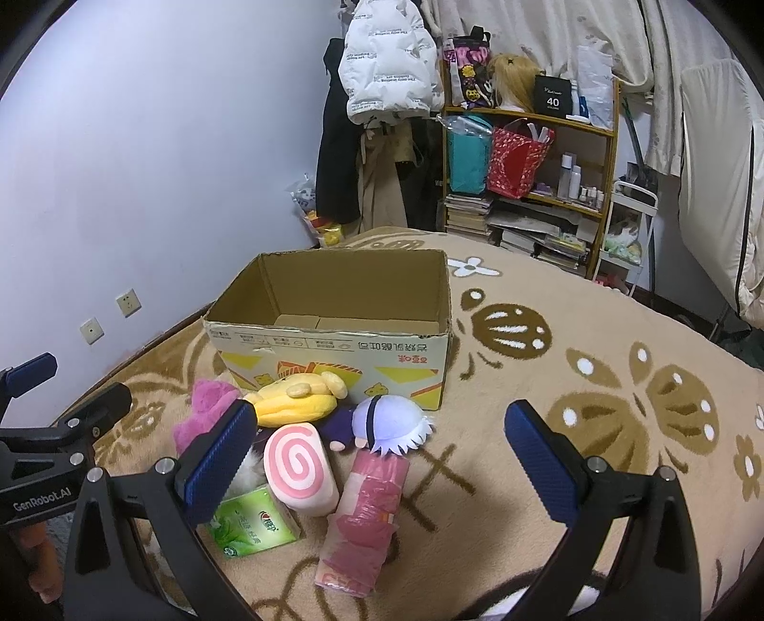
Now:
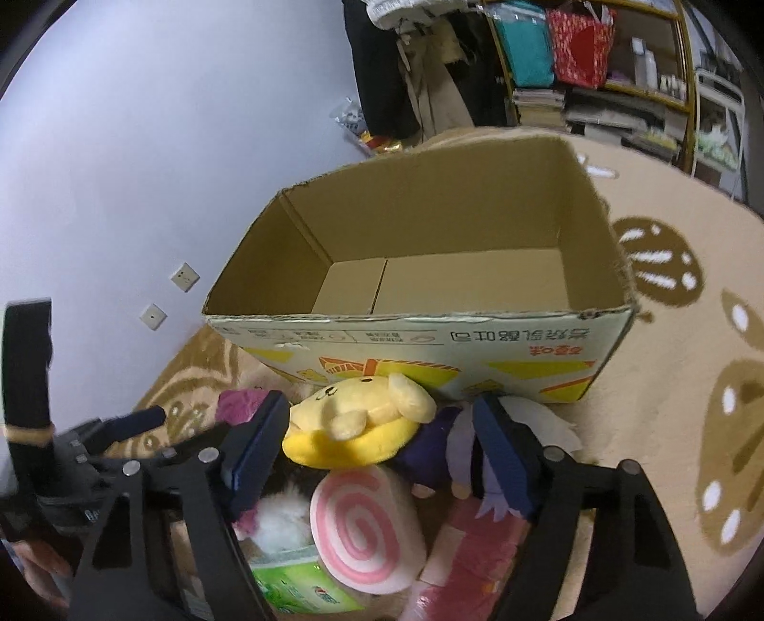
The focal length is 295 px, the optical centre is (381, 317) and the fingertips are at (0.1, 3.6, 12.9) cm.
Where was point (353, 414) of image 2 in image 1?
[300, 385]
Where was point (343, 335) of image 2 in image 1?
[302, 342]
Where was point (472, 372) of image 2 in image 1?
[369, 375]
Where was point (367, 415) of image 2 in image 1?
[309, 386]
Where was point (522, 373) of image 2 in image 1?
[397, 377]
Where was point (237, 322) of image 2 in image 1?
[235, 328]
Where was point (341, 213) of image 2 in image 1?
[296, 280]
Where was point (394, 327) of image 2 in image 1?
[331, 337]
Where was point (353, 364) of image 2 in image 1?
[299, 367]
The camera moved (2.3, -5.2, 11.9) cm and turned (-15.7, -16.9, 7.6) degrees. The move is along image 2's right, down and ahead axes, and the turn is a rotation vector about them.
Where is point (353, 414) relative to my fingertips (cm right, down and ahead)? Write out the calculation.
Same point in image 1: (300, 385)
Lens distortion: small
With the camera's turn undone = (300, 385) rotated by (15.7, 16.9, -7.6) degrees = (394, 306)
Parallax in y = 306 - 414 = -108 px
Pixels from centre = 306 - 317 = -11 px
Depth = (focal length × move down - pixels from centre × move ahead) / parallax = (295 × (-5.2) - (-11) × 11.9) / (-108) = (-1534 - (-130.9)) / (-108) = -1403.1 / (-108) = 13.0 cm
Right of the camera ≈ -1.3 cm
Down from the camera ≈ 4.5 cm
From the fingertips = (right, down, depth) - fingertips = (-1.3, 4.5, 13.0) - (0.1, 3.6, 12.9) = (-1.4, 0.9, 0.1) cm
If I closed now, would that point be between the fingertips? yes
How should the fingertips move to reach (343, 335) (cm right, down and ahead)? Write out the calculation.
Same point in image 1: (302, 342)
Lens distortion: small
With the camera's turn undone = (302, 342) rotated by (15.7, 16.9, -7.6) degrees = (389, 265)
Parallax in y = 265 - 335 = -70 px
Pixels from centre = 265 - 317 = -52 px
Depth = (focal length × move down - pixels from centre × move ahead) / parallax = (295 × (-5.2) - (-52) × 11.9) / (-70) = (-1534 - (-618.8)) / (-70) = -915.2 / (-70) = 13.1 cm
Right of the camera = (x - centre x) × depth / focal length = (343 - 381) × 13.1 / 295 = -1.7 cm
Down from the camera = (y - centre y) × depth / focal length = (335 - 317) × 13.1 / 295 = 0.8 cm
From the fingertips = (right, down, depth) - fingertips = (-1.7, 0.8, 13.1) - (0.1, 3.6, 12.9) = (-1.8, -2.8, 0.2) cm
If I closed now, would that point be between the fingertips? no
